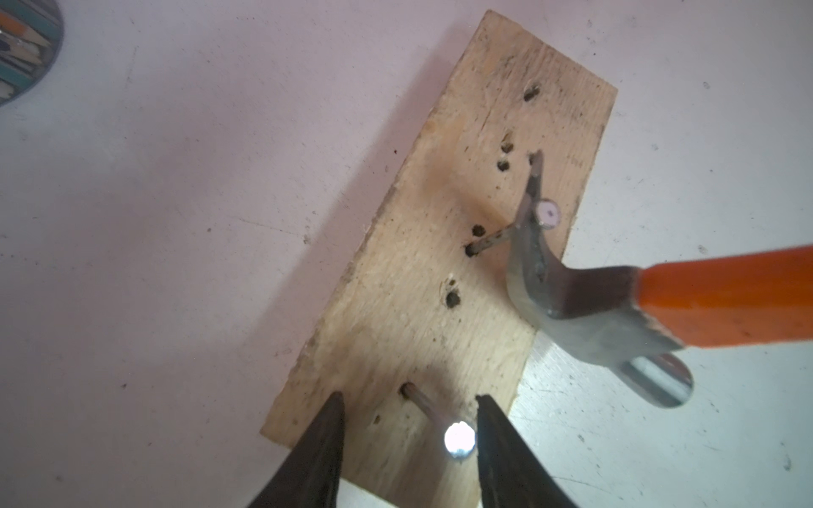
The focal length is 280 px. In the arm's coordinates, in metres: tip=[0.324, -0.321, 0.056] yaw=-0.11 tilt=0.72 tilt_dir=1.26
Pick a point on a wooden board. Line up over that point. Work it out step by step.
Wooden board: pixel (396, 285)
Where the gripper would land: (405, 405)
Error right in the image ≈ -0.003 m
Error up in the image ≈ 0.040 m
Image right, in the arm's axes = (cos(yaw), sin(yaw)) = (cos(-0.11), sin(-0.11)) = (0.994, -0.110)
Image up, in the arm's axes = (-sin(yaw), cos(yaw)) = (0.110, 0.994)
Move = error right × image right + error up × image up = -0.003 × (0.994, -0.110) + 0.040 × (0.110, 0.994) = (0.001, 0.040) m
Target = tip + move = (0.324, -0.321) + (0.001, 0.040) = (0.325, -0.281) m
Length of the move = √(0.001² + 0.040²) = 0.040 m
Lined up before the move (within 0.02 m)? 0.040 ≥ 0.02, so no
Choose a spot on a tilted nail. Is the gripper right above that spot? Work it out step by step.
Tilted nail: pixel (493, 236)
Where the gripper would land: (405, 405)
Error right in the image ≈ 0.035 m
Error up in the image ≈ 0.057 m
Image right, in the arm's axes = (cos(yaw), sin(yaw)) = (cos(-0.11), sin(-0.11)) = (0.994, -0.110)
Image up, in the arm's axes = (-sin(yaw), cos(yaw)) = (0.110, 0.994)
Move = error right × image right + error up × image up = 0.035 × (0.994, -0.110) + 0.057 × (0.110, 0.994) = (0.041, 0.053) m
Target = tip + move = (0.324, -0.321) + (0.041, 0.053) = (0.365, -0.268) m
Length of the move = √(0.041² + 0.053²) = 0.067 m
Lined up (within 0.02 m)? 0.067 ≥ 0.02, so no
